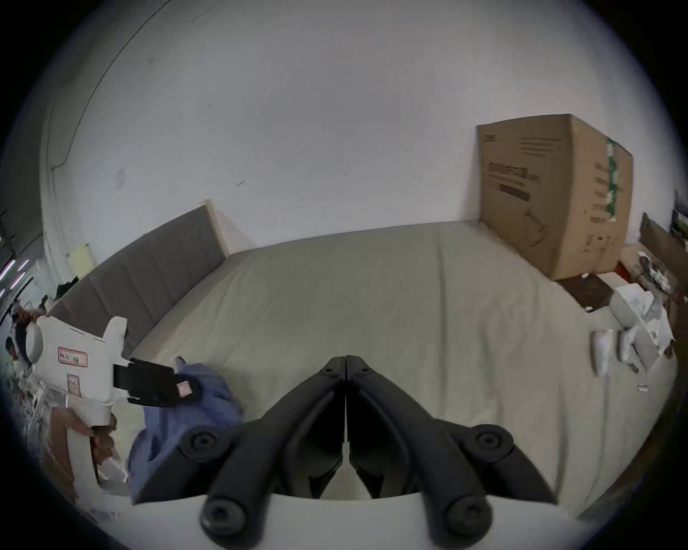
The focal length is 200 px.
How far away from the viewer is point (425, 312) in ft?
1.430

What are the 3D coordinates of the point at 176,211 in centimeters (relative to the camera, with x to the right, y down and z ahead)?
(-115.4, -44.4, 105.0)

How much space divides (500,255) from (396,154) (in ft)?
2.046

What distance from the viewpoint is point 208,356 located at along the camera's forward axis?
0.428 metres

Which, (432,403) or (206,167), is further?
(206,167)

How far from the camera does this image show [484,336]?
0.337 m

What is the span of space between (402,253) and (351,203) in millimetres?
412

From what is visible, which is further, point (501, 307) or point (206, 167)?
point (206, 167)

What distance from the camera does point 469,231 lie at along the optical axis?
79.0cm

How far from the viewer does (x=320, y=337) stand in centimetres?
43.6

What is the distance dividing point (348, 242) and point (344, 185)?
0.288 meters

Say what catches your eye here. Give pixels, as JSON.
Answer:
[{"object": "shirt", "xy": [186, 406]}, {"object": "large cardboard box", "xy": [551, 198]}]

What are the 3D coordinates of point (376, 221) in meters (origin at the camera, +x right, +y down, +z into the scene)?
(0.163, -0.269, 0.991)

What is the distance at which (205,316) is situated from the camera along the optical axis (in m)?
0.594

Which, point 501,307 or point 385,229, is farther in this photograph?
point 385,229

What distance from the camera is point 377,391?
0.237 feet

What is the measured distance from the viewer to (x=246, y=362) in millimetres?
400

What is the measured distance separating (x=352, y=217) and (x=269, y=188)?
0.463 meters
